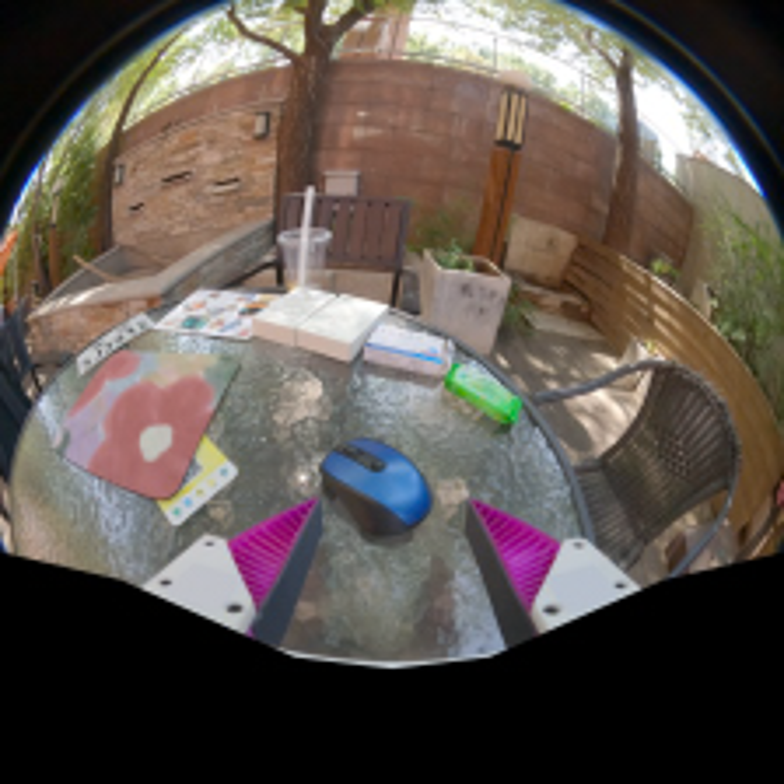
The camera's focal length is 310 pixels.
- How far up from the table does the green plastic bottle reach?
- I'd say 21 mm.
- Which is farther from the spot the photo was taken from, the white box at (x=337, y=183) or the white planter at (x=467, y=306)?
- That would be the white box.
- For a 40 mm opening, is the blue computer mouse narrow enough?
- No.
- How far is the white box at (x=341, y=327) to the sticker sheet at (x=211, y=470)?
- Roughly 231 mm.
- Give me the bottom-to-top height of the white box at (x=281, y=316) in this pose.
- Its top is 31 mm up.
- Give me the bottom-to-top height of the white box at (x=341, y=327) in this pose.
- It stands 30 mm high.
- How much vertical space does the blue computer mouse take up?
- It stands 33 mm high.
